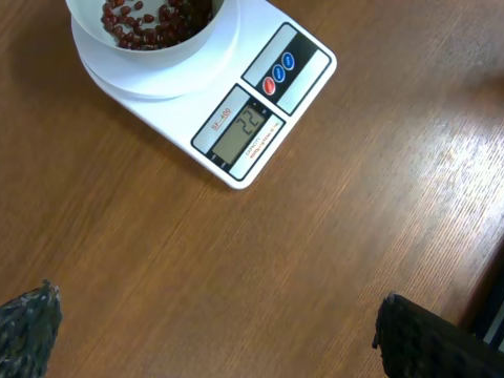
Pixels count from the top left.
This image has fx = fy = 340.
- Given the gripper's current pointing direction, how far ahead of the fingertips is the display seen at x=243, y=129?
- 217 millimeters
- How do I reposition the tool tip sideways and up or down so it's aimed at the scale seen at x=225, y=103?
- Right: 1 millimeter / up: 9 millimeters
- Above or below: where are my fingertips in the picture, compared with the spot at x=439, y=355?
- Above
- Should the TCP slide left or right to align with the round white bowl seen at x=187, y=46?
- Left
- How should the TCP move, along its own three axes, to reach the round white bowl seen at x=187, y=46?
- Left: 26 millimeters, up: 57 millimeters, forward: 196 millimeters
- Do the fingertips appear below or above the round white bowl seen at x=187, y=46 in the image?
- Below
